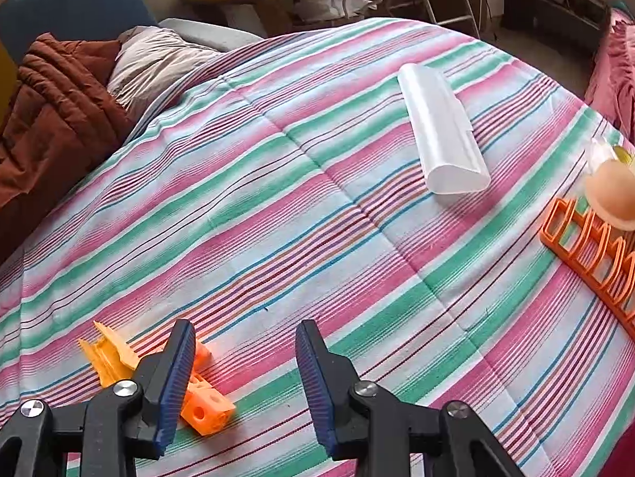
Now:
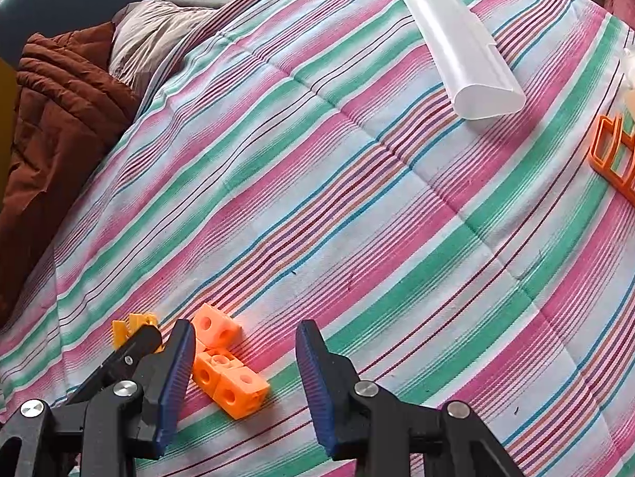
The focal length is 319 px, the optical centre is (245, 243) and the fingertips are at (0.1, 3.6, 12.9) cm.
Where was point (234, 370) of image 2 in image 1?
[204, 390]
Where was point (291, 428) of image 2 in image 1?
[253, 448]
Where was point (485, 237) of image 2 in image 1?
[439, 294]
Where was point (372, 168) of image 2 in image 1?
[346, 226]
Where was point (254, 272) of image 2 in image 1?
[228, 304]
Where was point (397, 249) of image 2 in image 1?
[361, 298]
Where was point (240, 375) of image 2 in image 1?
[209, 394]
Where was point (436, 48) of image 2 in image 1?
[418, 127]
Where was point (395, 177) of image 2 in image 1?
[366, 236]
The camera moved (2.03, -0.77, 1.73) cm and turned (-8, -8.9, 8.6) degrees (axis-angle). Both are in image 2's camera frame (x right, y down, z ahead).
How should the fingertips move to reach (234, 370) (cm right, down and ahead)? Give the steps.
In image 1: (204, 390)
Lens distortion: large, but it mostly cancels out here
With the camera's turn undone = (204, 390) rotated by (8, 8.9, -8.6) degrees = (272, 339)
Parallax in x = 272 - 234 = 38 px
Pixels from centre = 272 - 245 = 27 px
Depth = (focal length * move right - pixels from centre * move ahead) / parallax = (319 * 2.03 - 27 * 1.73) / 38 = (647.57 - 46.71) / 38 = 600.86 / 38 = 15.8 cm
Right of the camera ≈ -0.6 cm
Down from the camera ≈ 6.7 cm
From the fingertips = (right, down, depth) - fingertips = (-0.6, 6.7, 15.8) - (0.1, 3.6, 12.9) = (-0.7, 3.1, 2.9) cm
Between the fingers? no
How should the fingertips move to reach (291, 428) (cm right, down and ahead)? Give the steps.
In image 1: (253, 448)
Lens distortion: too large to triangulate
Estimated depth ≈ 14.8 cm
Right of the camera ≈ 2.5 cm
Down from the camera ≈ 9.8 cm
From the fingertips = (right, down, depth) - fingertips = (2.5, 9.8, 14.8) - (0.1, 3.6, 12.9) = (2.4, 6.2, 1.9) cm
Between the fingers? no
